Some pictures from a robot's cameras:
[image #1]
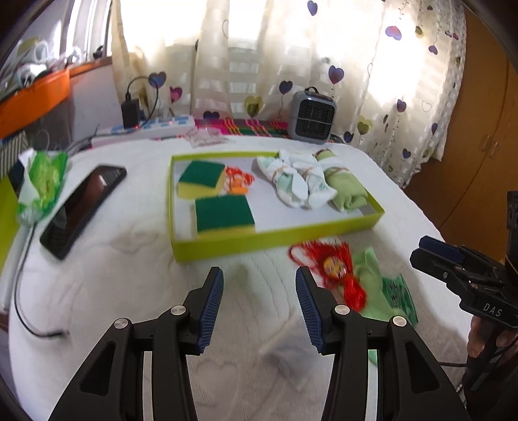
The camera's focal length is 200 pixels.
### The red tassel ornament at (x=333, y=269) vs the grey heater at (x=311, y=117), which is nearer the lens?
The red tassel ornament is nearer the lens.

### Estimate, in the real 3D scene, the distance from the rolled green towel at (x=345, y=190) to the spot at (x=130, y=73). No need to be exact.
It comes to 20 inches.

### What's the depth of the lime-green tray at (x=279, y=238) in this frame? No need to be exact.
8 inches from the camera.

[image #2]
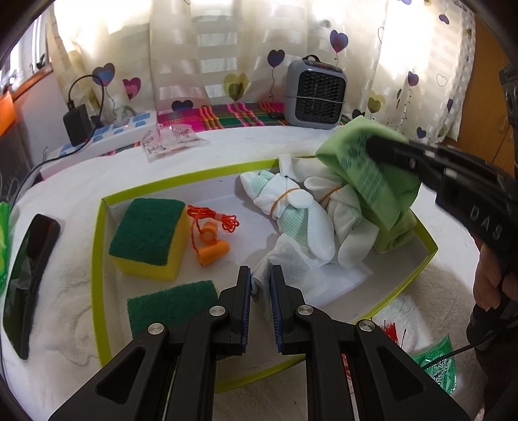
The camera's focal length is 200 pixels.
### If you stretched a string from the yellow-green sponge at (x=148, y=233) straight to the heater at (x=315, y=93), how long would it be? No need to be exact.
I get 13 inches.

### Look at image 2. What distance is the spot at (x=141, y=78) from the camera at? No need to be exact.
11 inches.

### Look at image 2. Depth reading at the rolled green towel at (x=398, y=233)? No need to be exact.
Maybe 6 inches.

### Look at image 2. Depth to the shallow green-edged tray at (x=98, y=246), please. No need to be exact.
Around 4 inches.

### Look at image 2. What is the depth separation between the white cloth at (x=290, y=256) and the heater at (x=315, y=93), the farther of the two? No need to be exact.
It's 6 inches deeper.

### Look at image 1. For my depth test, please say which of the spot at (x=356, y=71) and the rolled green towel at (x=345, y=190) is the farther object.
The spot at (x=356, y=71) sits farther back.

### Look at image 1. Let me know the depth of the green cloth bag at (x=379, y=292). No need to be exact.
The green cloth bag at (x=379, y=292) sits about 6 inches away.

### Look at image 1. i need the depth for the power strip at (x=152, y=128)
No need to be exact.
Depth: 14 inches.

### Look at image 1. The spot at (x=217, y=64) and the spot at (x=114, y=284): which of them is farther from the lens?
The spot at (x=217, y=64), it's more distant.

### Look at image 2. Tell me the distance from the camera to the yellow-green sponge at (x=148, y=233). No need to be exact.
Depth: 5 inches.

